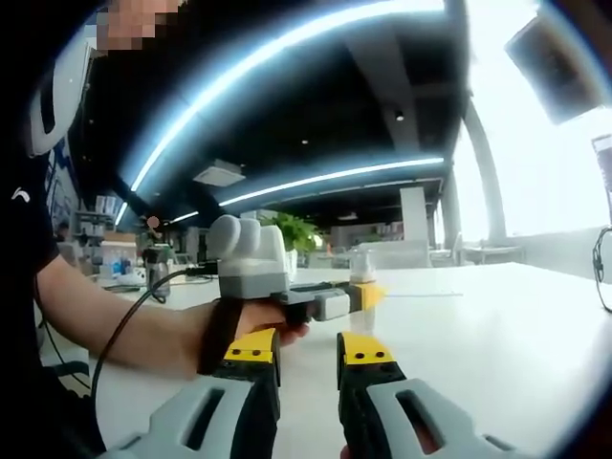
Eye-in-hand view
<question>What distance separates point <212, 180> from the camera? Write numbers in words.</question>
<answer>three hundred ninety centimetres</answer>
<question>Give me the range from the camera to point <279, 193>. Write numbers in words.</question>
<answer>four hundred ninety-eight centimetres</answer>
<question>Work out how far point <304, 120> is from the camera's viewpoint. Write numbers in words.</question>
<answer>two hundred sixty-two centimetres</answer>
<question>In this image, which is closer: point <312, 125> or point <234, 337>?</question>
<answer>point <234, 337></answer>
